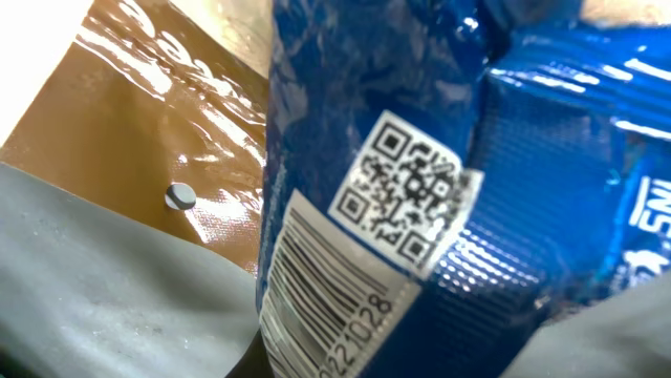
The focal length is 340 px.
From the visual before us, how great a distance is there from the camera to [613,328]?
110mm

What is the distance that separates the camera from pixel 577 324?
0.112 meters

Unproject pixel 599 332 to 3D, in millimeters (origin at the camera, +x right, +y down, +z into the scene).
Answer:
(87, 47, 112)

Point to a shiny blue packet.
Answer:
[503,158]

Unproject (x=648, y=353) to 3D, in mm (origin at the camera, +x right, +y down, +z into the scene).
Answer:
(101, 53, 109)

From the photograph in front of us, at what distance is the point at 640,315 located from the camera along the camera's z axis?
106 millimetres

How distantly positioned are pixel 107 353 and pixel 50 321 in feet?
0.069

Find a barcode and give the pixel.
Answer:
(326, 294)

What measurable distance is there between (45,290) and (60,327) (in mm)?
15

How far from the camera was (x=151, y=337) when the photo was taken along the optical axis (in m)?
0.120

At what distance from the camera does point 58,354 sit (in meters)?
0.117

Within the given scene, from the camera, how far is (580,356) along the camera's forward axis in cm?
11.4

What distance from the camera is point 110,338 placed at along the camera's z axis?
0.118 meters

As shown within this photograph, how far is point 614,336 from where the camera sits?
111mm
